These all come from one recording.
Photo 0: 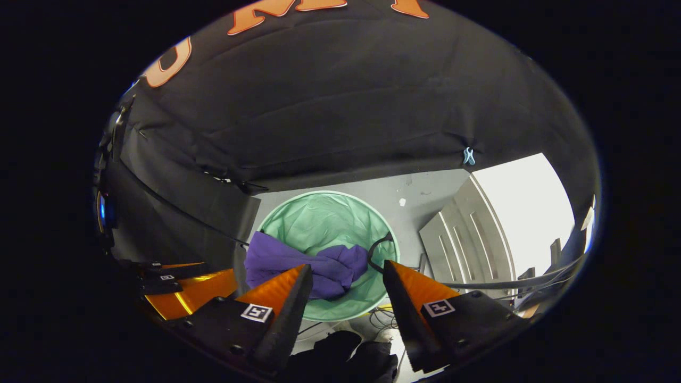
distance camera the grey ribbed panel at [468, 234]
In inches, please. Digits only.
15.9

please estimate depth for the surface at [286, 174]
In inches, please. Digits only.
38.8

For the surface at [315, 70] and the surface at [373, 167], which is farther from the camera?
surface at [373, 167]

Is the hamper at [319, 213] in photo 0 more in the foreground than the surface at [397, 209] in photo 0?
Yes.

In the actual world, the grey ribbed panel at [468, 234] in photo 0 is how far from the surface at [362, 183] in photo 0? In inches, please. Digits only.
32.2

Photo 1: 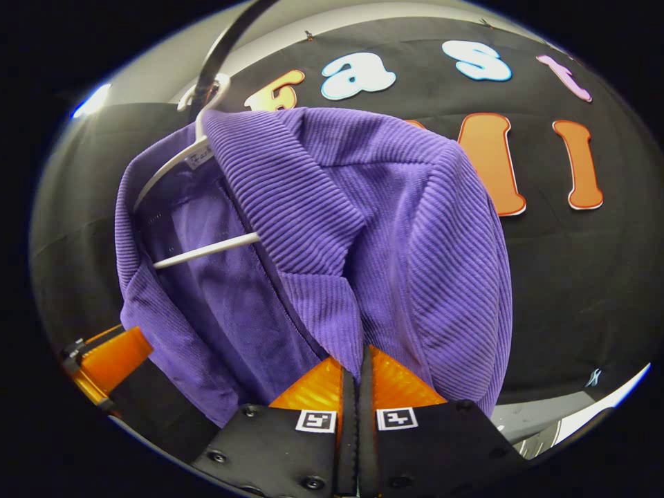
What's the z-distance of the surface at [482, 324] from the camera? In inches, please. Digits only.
4.0

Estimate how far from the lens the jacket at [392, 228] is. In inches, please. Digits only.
4.9

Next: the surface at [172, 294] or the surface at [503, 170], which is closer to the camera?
surface at [172, 294]

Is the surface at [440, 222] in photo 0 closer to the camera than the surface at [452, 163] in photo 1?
No.

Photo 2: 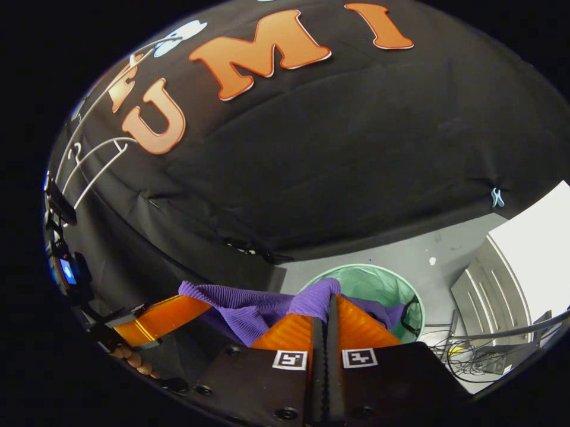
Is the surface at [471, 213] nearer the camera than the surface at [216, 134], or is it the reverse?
surface at [216, 134]

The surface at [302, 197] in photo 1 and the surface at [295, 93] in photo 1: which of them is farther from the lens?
surface at [295, 93] in photo 1

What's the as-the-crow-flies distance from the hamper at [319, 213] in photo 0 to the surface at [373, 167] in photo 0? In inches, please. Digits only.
22.1

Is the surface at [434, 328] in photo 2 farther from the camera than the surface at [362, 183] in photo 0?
No.

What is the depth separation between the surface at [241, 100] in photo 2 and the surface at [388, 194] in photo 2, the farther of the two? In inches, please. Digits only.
12.0

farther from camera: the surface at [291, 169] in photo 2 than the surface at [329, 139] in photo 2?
Yes.

